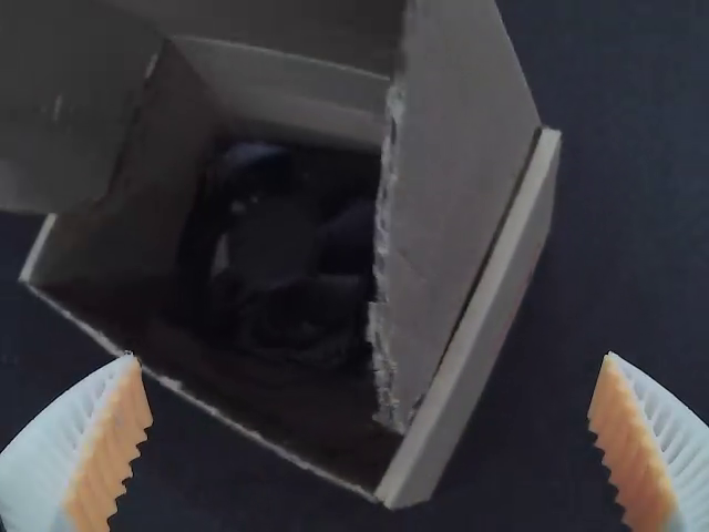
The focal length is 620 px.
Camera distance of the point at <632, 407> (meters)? 0.107m.
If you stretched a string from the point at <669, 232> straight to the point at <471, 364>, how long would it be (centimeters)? 14.1cm.
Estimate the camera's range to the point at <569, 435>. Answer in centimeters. 24.0cm.
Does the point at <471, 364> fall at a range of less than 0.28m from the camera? Yes.
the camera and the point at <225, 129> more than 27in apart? No.
